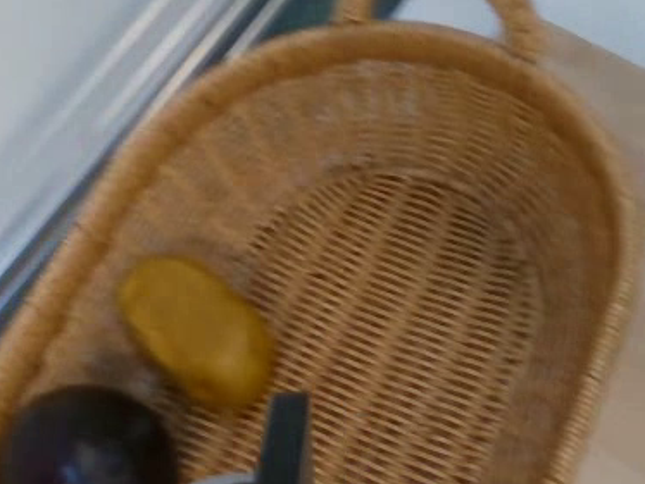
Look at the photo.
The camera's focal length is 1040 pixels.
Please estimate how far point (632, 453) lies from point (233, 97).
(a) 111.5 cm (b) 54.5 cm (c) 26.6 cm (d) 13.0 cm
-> c
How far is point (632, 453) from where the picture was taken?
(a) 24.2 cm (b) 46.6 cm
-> b
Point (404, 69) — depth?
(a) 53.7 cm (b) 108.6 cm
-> a
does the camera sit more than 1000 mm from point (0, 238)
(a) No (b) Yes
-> a
